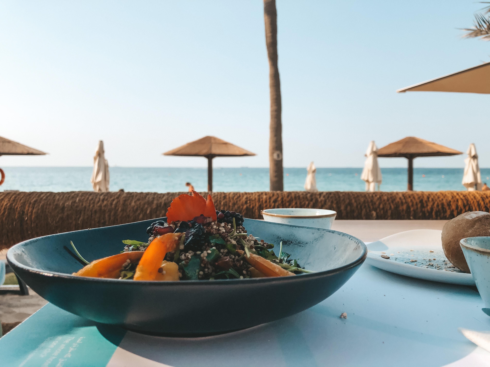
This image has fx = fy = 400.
the orange carrot slice near (x=109, y=265), width
In millimeters, please. Answer in JSON.
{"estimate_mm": 17}
Need the small white bowl near (x=300, y=217)'s length. In millimeters, please. Answer in JSON.
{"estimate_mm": 99}
What is the distance between the camera and the small white bowl near (x=300, y=217)? In millimeters, please. Answer in JSON.
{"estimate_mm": 510}
Let me know the depth of the orange carrot slice near (x=109, y=265). In millimeters, please. Answer in JSON.
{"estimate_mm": 307}
